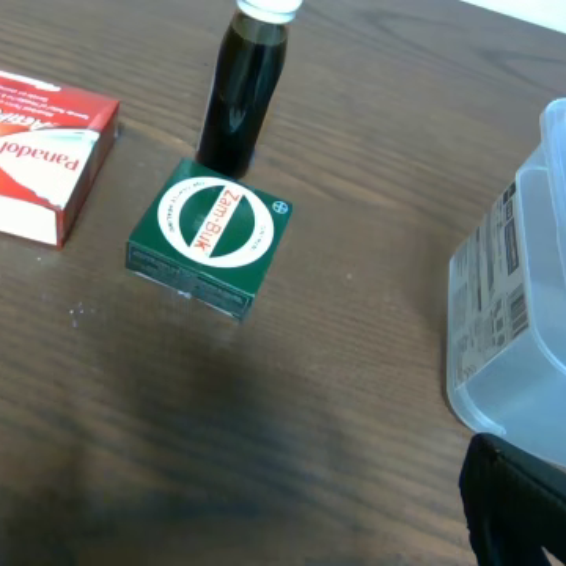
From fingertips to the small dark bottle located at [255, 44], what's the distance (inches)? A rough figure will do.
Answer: 8 in
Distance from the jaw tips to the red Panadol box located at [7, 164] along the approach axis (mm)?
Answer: 163 mm
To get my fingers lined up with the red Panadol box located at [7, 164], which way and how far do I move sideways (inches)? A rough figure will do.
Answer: 4 in left
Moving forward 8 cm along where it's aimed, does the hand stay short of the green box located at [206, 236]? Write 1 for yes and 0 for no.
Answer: 1
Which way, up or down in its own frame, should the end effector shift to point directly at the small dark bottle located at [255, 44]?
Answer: up
